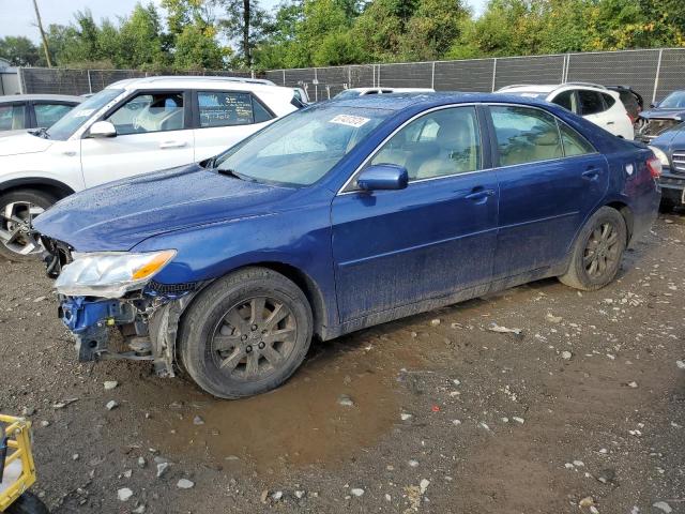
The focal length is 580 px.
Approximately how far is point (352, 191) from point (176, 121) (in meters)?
3.84

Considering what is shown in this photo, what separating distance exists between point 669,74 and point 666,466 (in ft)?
59.9

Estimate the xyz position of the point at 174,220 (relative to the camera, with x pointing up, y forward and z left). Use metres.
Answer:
(0.20, 3.18, 0.91)

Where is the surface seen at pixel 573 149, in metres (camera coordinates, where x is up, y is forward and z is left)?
(0.88, 4.77, -1.89)

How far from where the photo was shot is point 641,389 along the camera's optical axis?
3.60 m

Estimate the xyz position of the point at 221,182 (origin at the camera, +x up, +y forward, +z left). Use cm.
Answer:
(49, 385, 80)

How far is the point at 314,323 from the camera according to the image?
3645 mm

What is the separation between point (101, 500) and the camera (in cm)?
261

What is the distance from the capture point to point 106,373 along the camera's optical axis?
369cm

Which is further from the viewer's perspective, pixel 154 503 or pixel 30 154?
pixel 30 154

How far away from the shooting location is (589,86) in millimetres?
11180

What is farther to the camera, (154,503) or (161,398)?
(161,398)

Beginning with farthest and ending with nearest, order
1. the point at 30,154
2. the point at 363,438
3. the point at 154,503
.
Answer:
the point at 30,154, the point at 363,438, the point at 154,503

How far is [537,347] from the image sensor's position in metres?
4.14

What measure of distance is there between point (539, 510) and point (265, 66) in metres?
42.1

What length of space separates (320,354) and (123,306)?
1.43m

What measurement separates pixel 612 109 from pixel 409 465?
10.4 meters

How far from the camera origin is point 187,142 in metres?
6.61

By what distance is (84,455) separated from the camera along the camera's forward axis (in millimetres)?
2906

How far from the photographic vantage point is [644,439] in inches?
122

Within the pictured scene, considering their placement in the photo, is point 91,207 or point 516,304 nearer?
point 91,207

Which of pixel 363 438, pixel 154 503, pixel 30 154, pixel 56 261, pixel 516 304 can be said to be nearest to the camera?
pixel 154 503

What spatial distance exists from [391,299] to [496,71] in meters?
20.2
